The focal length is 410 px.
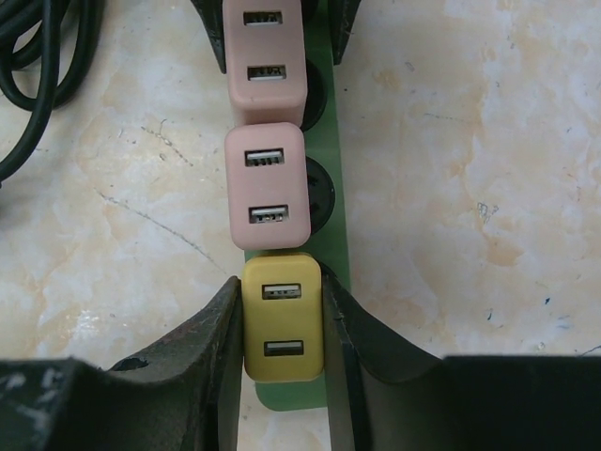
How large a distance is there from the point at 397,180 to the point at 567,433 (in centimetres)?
19.3

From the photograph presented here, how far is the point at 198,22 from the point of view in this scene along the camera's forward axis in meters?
0.206

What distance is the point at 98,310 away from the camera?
20.8 cm

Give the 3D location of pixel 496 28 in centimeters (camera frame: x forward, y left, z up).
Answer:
(21.7, -10.5, 10.6)

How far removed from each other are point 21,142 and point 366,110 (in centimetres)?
16.5

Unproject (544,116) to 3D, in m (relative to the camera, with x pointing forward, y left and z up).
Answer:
(0.221, -0.133, 0.059)

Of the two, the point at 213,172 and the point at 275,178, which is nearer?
the point at 275,178

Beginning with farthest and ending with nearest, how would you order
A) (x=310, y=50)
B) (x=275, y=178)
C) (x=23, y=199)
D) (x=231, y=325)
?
(x=23, y=199) → (x=310, y=50) → (x=275, y=178) → (x=231, y=325)

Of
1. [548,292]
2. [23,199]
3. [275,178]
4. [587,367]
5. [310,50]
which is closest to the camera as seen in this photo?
[587,367]

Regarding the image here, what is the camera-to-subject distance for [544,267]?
0.734ft

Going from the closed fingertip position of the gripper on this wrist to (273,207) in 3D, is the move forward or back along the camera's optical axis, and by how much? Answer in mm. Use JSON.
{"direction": "back", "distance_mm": 21}

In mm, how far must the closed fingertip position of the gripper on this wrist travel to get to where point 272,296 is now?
21

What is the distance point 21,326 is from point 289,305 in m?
0.162

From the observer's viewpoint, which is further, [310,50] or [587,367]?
[310,50]

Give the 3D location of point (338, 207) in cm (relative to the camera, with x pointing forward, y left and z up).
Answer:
(17.9, -1.7, 0.8)

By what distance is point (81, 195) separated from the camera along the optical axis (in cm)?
20.5

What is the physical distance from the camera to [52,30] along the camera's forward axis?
0.180 meters

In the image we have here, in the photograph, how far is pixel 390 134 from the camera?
0.215 m

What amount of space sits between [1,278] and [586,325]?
316 mm

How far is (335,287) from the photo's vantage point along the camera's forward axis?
4.95 inches

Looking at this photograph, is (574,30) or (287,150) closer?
(287,150)

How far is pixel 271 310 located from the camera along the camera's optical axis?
5.02 inches

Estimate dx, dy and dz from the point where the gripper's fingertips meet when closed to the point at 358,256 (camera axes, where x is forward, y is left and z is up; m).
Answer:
(0.067, -0.035, 0.005)

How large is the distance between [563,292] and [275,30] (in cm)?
20.8

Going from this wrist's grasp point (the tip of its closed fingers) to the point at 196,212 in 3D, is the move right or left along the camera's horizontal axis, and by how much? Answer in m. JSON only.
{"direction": "left", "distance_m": 0.049}

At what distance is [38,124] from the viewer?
18.2cm

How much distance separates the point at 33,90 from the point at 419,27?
0.659ft
